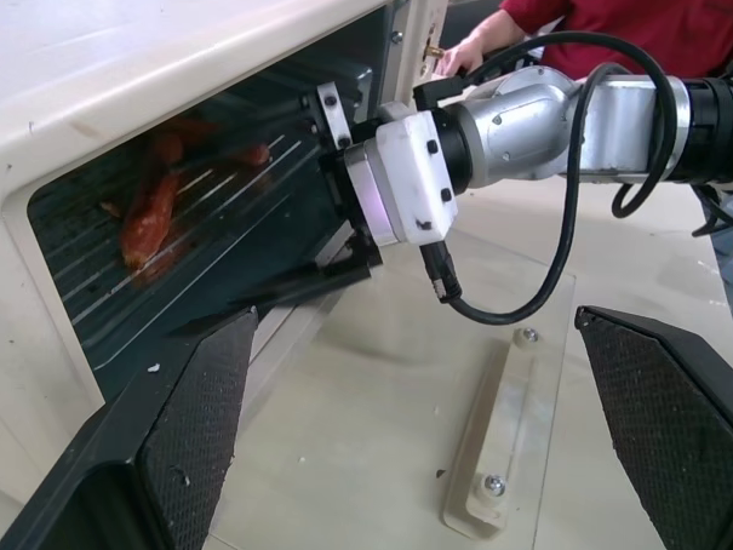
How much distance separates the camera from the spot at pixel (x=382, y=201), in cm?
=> 20.5 cm
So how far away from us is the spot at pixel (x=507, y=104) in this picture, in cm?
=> 23.2 cm
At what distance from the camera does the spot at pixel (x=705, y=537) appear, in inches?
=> 2.5 in
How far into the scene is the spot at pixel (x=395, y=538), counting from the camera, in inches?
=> 8.5 in
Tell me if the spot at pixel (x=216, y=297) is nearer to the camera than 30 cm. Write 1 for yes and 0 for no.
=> 1
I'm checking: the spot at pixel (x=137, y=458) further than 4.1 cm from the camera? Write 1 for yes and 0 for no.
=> 1
